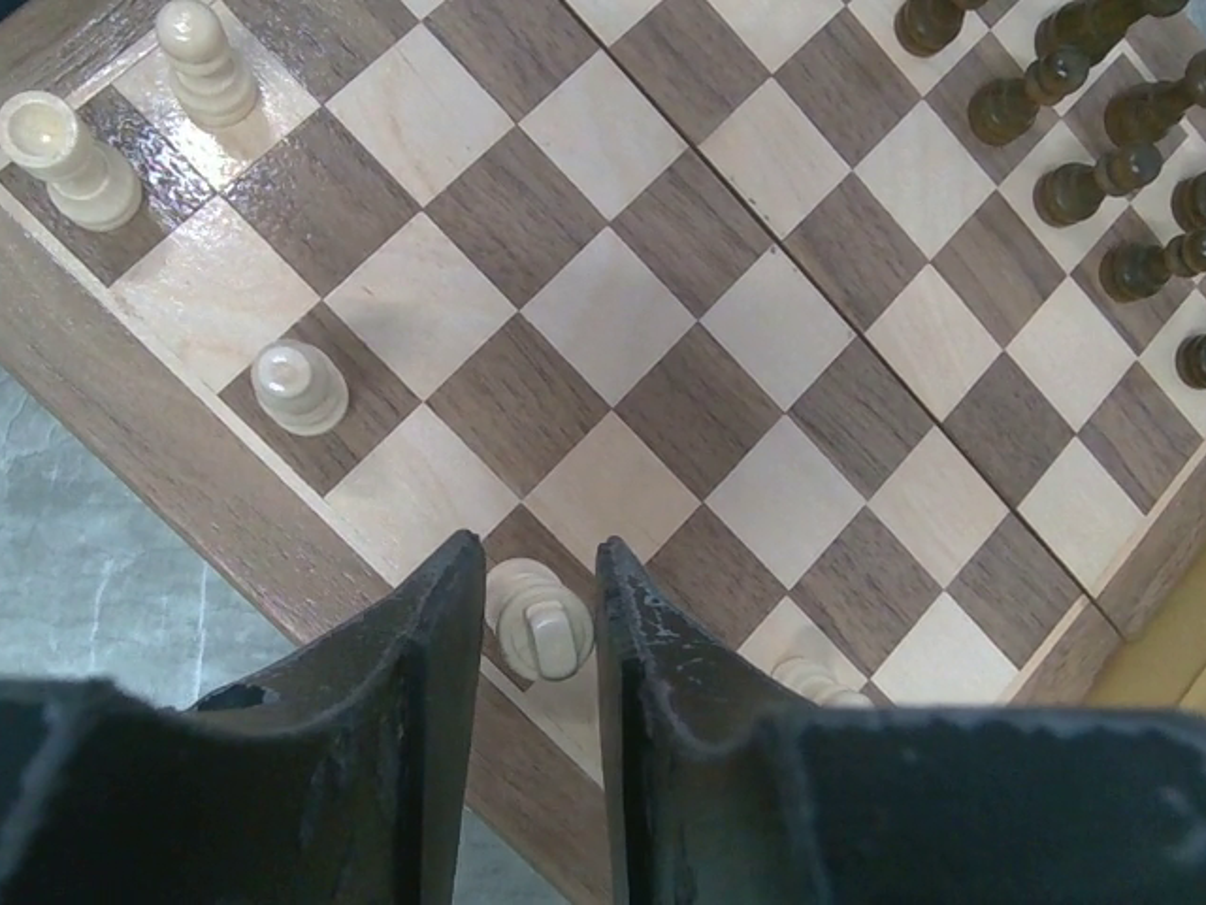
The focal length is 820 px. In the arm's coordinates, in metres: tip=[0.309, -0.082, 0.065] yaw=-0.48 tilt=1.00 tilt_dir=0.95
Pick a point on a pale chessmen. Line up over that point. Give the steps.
Pale chessmen: pixel (49, 142)
Where the gripper would land: (512, 549)
Error right in the image ≈ -0.086 m
Error up in the image ≈ 0.068 m
Image right, in the arm's axes = (cos(yaw), sin(yaw)) = (cos(-0.48), sin(-0.48)) = (0.887, -0.462)
Image up, in the arm's axes = (-sin(yaw), cos(yaw)) = (0.462, 0.887)
Move = error right * image right + error up * image up = -0.086 * (0.887, -0.462) + 0.068 * (0.462, 0.887) = (-0.045, 0.100) m
Goal = tip + move = (0.309, -0.082) + (-0.045, 0.100) = (0.264, 0.018) m
Length of the move = sqrt((-0.045)^2 + 0.100^2) = 0.110 m
Lined up before moving (within 0.02 m)? 0.110 >= 0.02, so no
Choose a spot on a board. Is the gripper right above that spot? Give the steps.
Board: pixel (711, 321)
Where the gripper would land: (512, 549)
Error right in the image ≈ 0.046 m
Error up in the image ≈ 0.054 m
Image right, in the arm's axes = (cos(yaw), sin(yaw)) = (cos(-0.48), sin(-0.48)) = (0.887, -0.462)
Image up, in the arm's axes = (-sin(yaw), cos(yaw)) = (0.462, 0.887)
Move = error right * image right + error up * image up = 0.046 * (0.887, -0.462) + 0.054 * (0.462, 0.887) = (0.066, 0.027) m
Goal = tip + move = (0.309, -0.082) + (0.066, 0.027) = (0.375, -0.055) m
Length of the move = sqrt(0.066^2 + 0.027^2) = 0.071 m
Lined up (within 0.02 m)? 0.071 >= 0.02, so no
